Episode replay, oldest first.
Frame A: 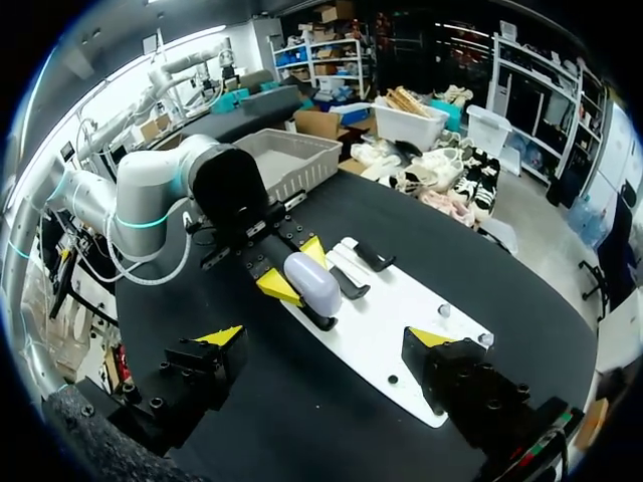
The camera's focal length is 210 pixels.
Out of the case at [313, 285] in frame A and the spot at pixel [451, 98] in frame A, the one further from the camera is the spot at pixel [451, 98] in frame A.
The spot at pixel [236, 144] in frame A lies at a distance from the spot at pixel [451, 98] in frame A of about 54.4 inches.
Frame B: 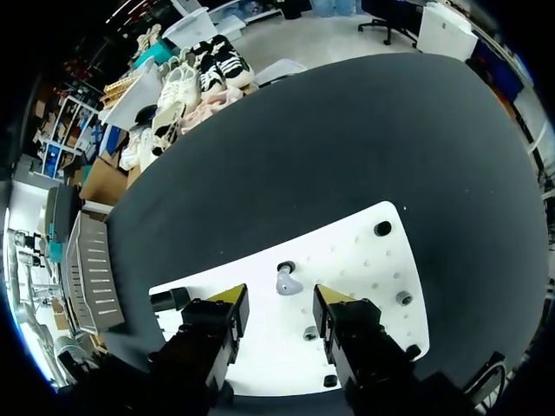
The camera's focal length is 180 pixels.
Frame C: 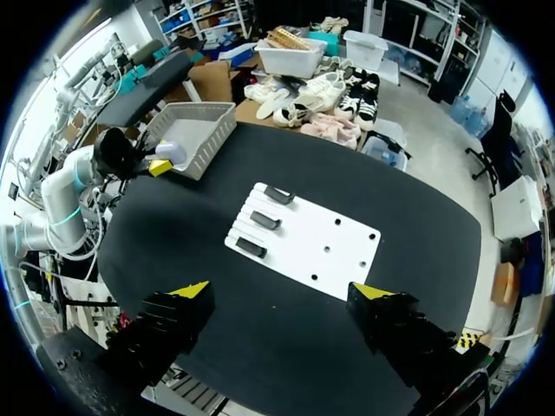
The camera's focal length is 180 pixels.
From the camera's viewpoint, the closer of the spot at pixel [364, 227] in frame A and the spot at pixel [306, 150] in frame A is the spot at pixel [364, 227] in frame A.
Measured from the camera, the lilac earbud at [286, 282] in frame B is 4.4 inches away.
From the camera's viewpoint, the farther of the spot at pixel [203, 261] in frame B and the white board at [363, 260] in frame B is the spot at pixel [203, 261] in frame B.
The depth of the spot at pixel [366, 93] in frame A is 106.7 inches.
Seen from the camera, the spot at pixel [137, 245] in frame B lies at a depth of 8.5 inches.
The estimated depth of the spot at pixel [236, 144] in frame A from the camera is 22.4 inches.
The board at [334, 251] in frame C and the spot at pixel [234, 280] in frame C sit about 8.4 inches from each other.
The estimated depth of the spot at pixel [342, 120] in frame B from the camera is 6.2 inches.
